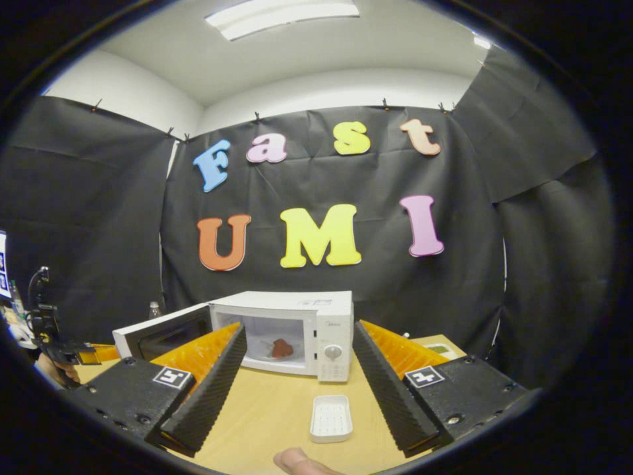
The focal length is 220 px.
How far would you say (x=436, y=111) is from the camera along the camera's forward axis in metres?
0.938

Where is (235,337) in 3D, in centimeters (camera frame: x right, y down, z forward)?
(-5.4, 7.7, 12.0)

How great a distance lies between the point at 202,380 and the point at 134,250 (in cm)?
117.3

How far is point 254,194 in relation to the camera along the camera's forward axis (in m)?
1.032

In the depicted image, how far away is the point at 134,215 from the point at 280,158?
903 millimetres

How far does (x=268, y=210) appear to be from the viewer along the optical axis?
3.324 feet

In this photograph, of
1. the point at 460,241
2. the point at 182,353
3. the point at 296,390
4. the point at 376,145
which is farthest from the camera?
the point at 376,145

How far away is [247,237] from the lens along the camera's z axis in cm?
97.4

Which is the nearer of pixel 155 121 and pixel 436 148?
pixel 436 148

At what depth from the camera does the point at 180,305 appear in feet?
3.074

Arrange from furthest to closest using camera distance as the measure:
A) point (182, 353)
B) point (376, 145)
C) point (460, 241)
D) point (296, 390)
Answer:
point (376, 145)
point (460, 241)
point (296, 390)
point (182, 353)

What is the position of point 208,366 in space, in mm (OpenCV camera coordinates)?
(-55, 78, 81)

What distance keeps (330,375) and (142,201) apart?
4.257ft

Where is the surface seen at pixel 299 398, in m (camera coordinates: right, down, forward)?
(-0.028, 0.449, 0.377)

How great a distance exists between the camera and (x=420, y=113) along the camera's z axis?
0.961 metres

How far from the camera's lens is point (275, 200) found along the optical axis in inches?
40.23

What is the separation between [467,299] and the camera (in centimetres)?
73.8

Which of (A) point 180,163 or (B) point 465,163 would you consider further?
(A) point 180,163

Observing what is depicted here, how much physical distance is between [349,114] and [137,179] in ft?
4.401

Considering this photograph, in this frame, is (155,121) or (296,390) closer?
(296,390)

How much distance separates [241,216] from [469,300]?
1196 mm

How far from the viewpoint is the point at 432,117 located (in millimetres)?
937

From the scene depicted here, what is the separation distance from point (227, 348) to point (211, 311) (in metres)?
0.544
